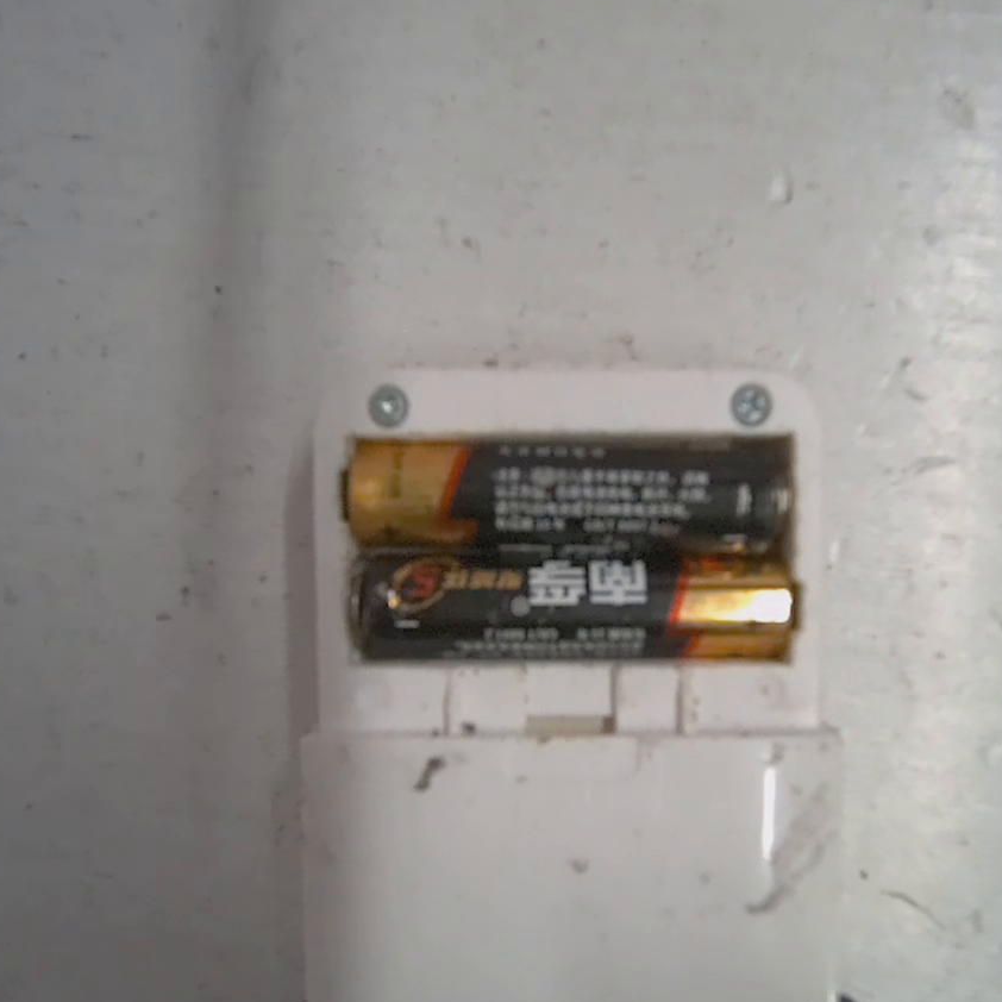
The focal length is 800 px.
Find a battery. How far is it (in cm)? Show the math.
Location: (702, 496)
Endpoints: (344, 494), (790, 494)
Span in the image = 790 - 344 = 446 px
Physical span: about 5.0 cm
Depth = focal length * physical span / span in the image = 800 * 5.0 / 446 = 9.0 cm
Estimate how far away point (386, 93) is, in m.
0.096
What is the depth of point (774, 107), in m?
0.094
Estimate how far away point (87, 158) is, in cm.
9.8
